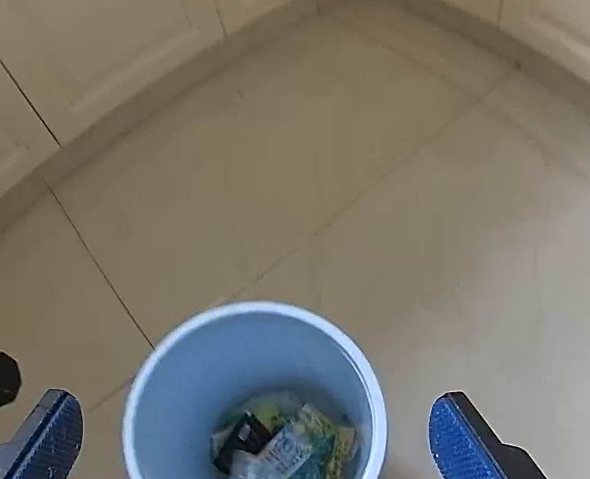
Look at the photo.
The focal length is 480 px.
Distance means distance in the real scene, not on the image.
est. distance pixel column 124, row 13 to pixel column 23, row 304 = 22.4in.
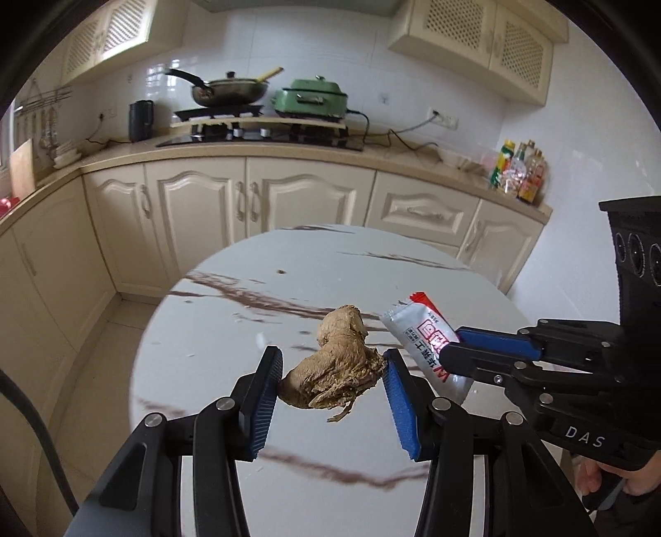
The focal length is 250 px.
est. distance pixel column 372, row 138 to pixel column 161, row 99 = 44.3in.
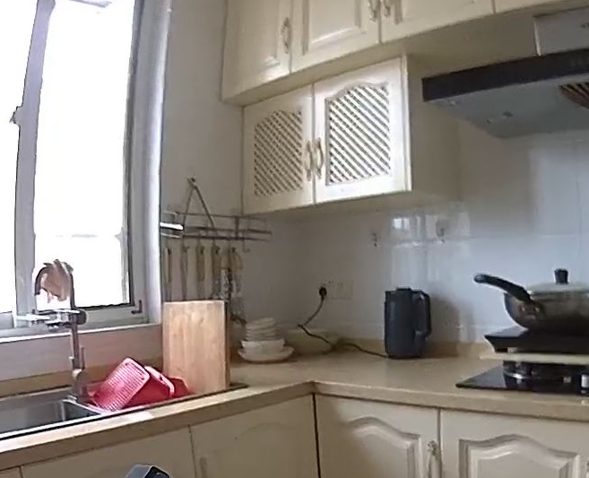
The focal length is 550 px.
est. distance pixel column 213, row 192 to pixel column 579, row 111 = 53.6in.
